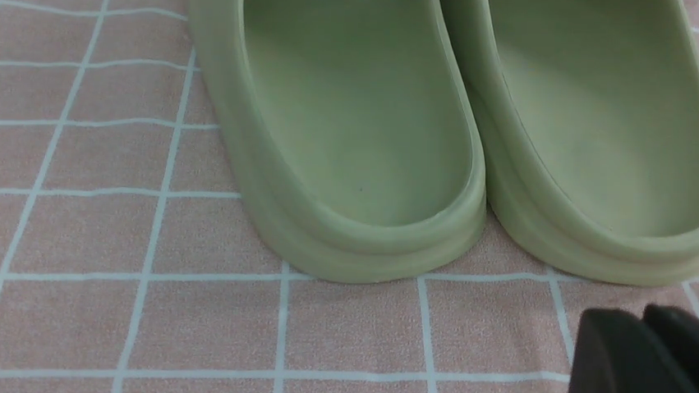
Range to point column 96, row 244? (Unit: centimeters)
26.6
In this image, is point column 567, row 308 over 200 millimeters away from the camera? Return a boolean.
True
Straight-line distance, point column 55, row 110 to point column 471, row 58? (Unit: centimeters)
17.6
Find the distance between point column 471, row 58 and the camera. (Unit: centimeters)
28.9
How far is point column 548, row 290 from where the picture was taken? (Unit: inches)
10.3
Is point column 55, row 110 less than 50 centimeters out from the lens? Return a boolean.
True
